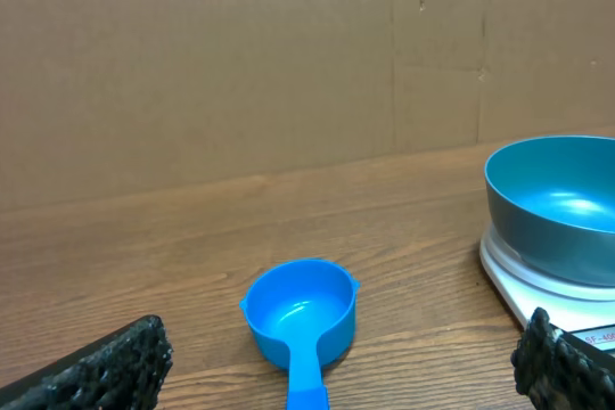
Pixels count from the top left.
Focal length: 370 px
fingertip approach distance the blue scoop at (298, 303) - 18.8 cm
the blue bowl at (600, 201) forward distance from tips along the tool axis - 25.4 cm
the blue scoop at (298, 303) horizontal offset from tool tip - left 4.5 cm
